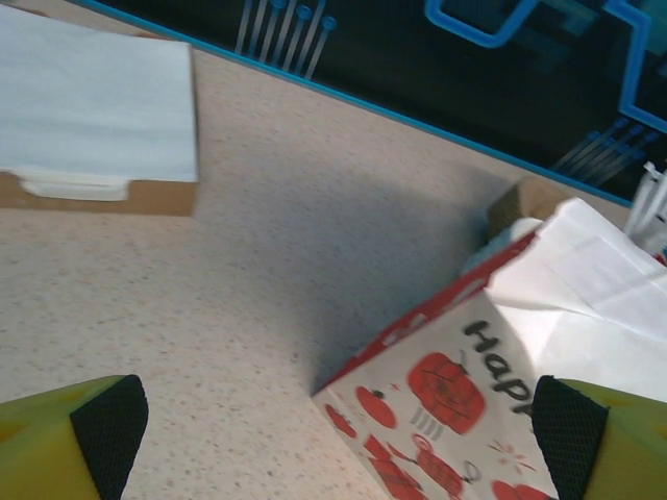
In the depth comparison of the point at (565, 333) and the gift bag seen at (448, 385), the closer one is the point at (565, 333).
